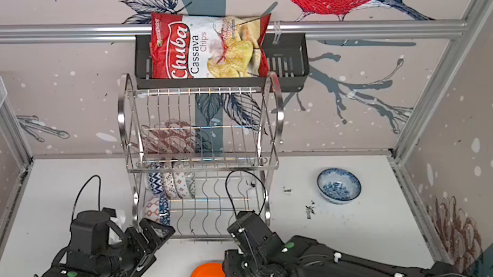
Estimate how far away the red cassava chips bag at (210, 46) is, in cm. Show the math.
Opposite edges: (210, 13), (210, 80)
Actual size ~ 14.5 cm
Size in the image = 80 - 13 = 67 px
Focal length ~ 390 px
Depth = focal length * actual size / size in the image = 390 * 14.5 / 67 = 84.4 cm
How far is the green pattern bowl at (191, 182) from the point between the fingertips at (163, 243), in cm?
31.4
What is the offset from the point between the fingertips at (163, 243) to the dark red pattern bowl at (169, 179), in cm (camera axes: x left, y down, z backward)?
-0.3, -13.9, -16.9
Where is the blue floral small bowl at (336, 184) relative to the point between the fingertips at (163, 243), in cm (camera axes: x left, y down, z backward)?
-48.2, -12.7, -31.0
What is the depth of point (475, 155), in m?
0.948
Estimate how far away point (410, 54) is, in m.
1.038
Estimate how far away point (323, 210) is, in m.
1.103
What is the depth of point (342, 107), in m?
1.178
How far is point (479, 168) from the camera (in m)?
0.936
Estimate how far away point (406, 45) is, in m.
1.016
